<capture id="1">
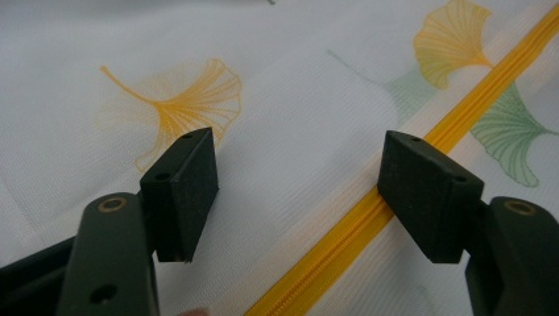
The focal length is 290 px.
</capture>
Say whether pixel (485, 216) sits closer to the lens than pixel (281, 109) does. Yes
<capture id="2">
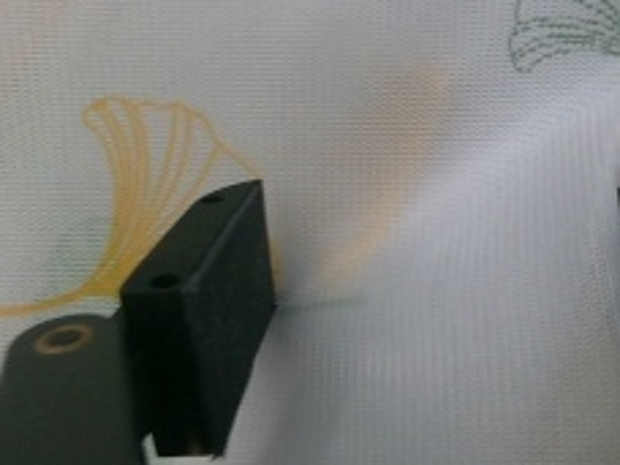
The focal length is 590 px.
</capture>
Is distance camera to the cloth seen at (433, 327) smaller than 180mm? Yes
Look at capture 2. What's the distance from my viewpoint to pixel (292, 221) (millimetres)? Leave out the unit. 134
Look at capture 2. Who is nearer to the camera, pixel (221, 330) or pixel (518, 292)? pixel (221, 330)
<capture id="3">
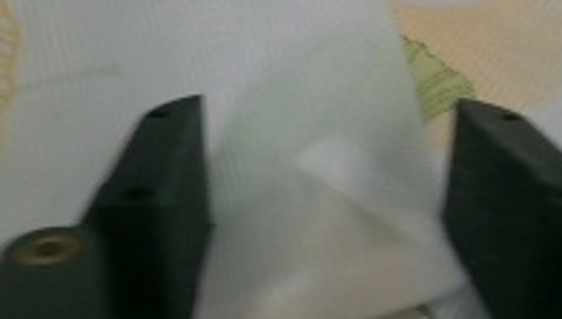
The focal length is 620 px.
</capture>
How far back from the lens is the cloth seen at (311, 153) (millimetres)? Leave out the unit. 110
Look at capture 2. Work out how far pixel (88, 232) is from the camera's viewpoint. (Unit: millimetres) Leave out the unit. 141
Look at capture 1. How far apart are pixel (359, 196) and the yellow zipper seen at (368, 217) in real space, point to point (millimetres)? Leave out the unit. 10
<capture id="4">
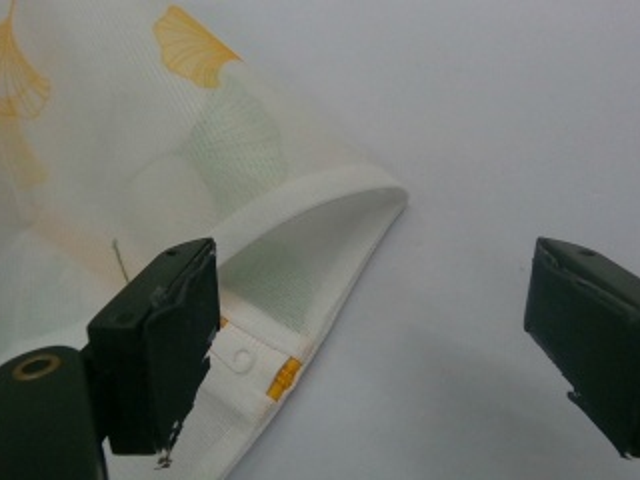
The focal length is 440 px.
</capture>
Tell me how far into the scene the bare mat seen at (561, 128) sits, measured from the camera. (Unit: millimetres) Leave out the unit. 171
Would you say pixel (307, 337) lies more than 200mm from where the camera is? No
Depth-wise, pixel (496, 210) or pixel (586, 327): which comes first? pixel (586, 327)
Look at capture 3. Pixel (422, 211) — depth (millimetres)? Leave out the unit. 105
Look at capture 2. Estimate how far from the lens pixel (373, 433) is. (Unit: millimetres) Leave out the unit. 113
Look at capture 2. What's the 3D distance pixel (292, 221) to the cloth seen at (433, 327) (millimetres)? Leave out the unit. 40
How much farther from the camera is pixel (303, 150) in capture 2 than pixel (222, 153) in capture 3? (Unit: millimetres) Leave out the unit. 20
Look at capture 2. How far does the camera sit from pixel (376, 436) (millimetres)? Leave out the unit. 113
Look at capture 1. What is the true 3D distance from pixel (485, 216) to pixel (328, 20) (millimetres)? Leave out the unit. 138
